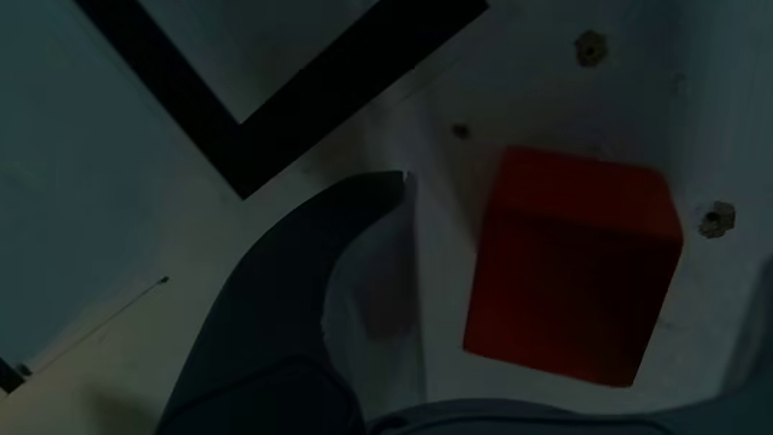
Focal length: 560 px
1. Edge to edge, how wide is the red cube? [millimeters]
37 millimeters.
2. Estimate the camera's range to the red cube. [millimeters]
110 millimeters.
